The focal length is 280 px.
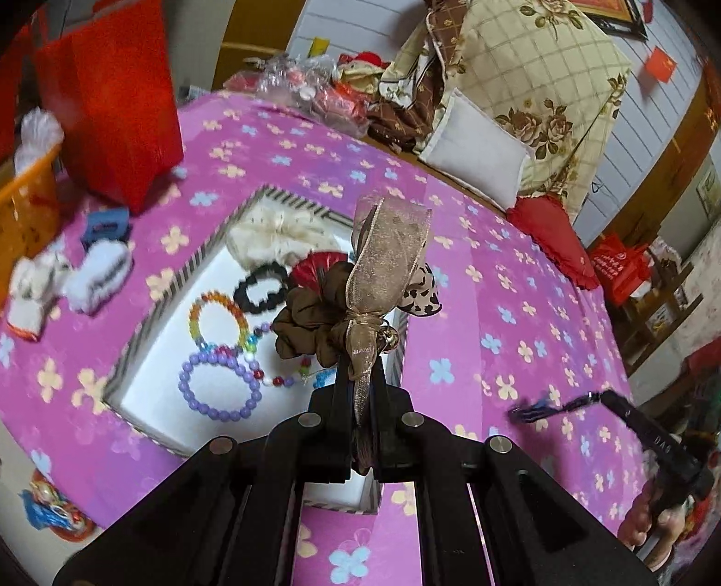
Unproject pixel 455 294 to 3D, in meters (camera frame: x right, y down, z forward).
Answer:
(0.148, 0.001, 0.430)

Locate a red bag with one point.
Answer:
[115,111]

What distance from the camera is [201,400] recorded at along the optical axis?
0.658 feet

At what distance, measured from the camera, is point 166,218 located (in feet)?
0.986

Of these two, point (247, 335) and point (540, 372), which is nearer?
point (247, 335)

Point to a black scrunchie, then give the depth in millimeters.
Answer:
[250,283], 289 millimeters

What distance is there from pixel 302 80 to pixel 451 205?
65.1cm

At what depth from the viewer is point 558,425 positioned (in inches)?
13.35

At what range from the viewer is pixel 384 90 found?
0.812 meters

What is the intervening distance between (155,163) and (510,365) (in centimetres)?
56.2

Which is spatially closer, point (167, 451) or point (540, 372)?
point (167, 451)

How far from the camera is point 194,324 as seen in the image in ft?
0.777

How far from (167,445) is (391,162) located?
729 millimetres

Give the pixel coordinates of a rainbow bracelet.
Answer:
[194,314]

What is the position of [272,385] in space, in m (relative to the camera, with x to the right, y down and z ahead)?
(-0.078, 0.082, 0.237)

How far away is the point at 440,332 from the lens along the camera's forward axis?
0.363 meters

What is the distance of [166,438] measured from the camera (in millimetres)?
167

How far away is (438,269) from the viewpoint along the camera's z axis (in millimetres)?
452

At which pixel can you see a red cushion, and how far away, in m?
[550,236], 0.787 m

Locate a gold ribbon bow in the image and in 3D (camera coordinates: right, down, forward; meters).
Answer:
(388,253), at (0.011, -0.015, 0.108)

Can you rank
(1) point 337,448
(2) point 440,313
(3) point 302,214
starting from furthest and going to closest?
(2) point 440,313 → (3) point 302,214 → (1) point 337,448

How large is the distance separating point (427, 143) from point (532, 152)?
1.670 feet

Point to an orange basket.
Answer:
(19, 212)
